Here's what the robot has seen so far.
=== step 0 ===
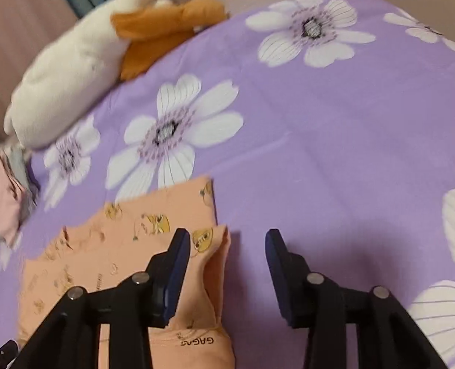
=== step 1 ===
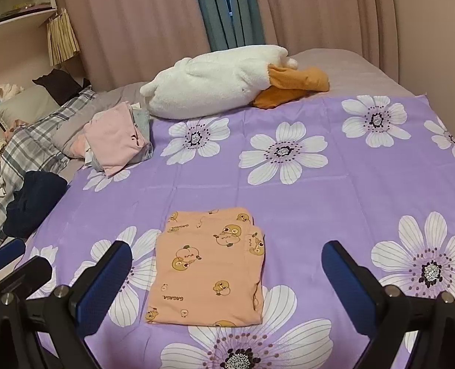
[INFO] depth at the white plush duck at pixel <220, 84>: 64.7 centimeters
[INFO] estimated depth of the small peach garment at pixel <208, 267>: 36.7 centimeters
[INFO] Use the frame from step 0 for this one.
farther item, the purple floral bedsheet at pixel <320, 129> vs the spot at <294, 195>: the purple floral bedsheet at pixel <320, 129>
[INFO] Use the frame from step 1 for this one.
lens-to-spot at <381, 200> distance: 37.9 centimeters
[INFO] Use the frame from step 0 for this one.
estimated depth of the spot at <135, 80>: 39.6 centimeters
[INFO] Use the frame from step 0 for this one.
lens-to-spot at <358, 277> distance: 12.1 centimeters
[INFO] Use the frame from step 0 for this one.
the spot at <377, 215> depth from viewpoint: 13.8 centimeters
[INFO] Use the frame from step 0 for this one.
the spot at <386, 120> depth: 18.0 centimeters
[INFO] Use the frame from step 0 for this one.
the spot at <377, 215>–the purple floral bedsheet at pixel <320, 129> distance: 10.6 centimeters
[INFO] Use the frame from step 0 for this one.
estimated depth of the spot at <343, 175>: 17.0 centimeters
